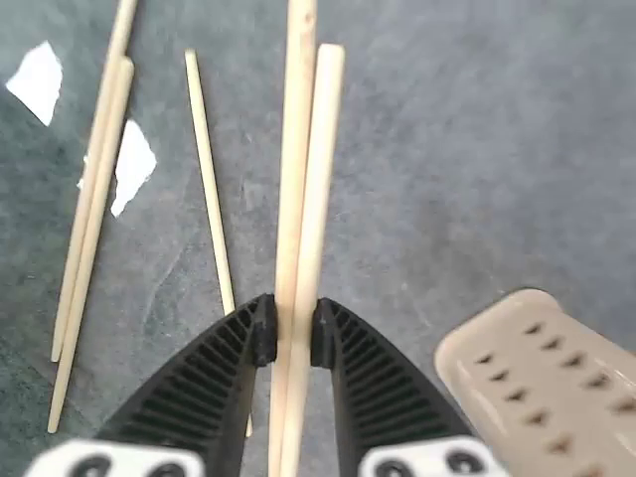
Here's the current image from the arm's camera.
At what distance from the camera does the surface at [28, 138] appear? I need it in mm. Around 204 millimeters.
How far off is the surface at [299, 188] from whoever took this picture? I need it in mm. Roughly 124 millimeters from the viewpoint.
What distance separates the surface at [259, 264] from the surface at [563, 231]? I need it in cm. About 15.4 centimeters apart.
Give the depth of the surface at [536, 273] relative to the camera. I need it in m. That's 0.232 meters.
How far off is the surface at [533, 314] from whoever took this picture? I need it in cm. Approximately 22.2 centimeters.
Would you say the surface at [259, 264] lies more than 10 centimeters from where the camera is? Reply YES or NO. YES.
